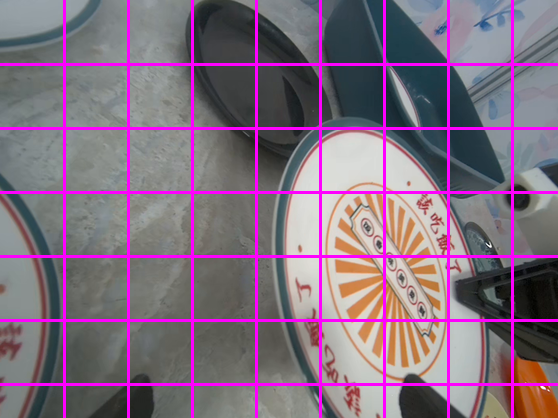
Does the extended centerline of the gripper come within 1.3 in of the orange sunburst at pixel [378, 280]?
No.
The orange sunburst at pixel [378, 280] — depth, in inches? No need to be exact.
6 in.
